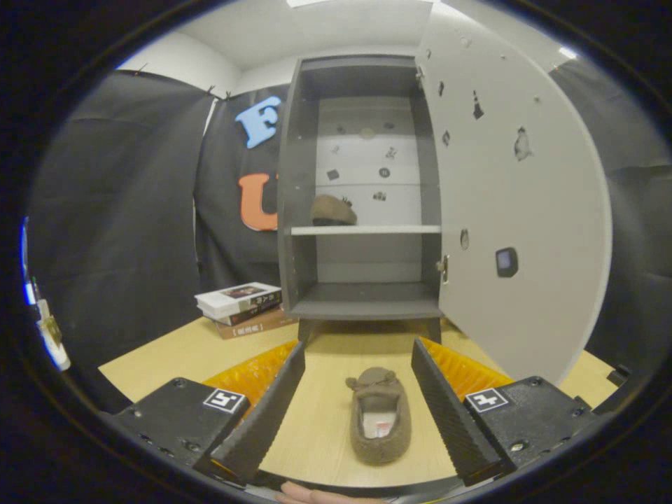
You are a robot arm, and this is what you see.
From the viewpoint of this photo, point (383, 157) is 674 mm away.
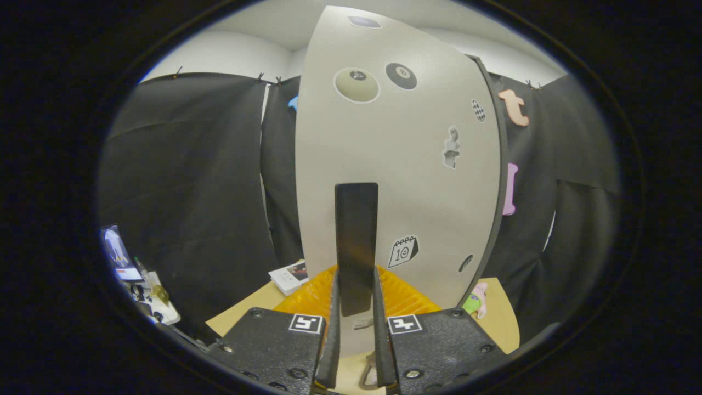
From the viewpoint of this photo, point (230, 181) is 825 mm away.
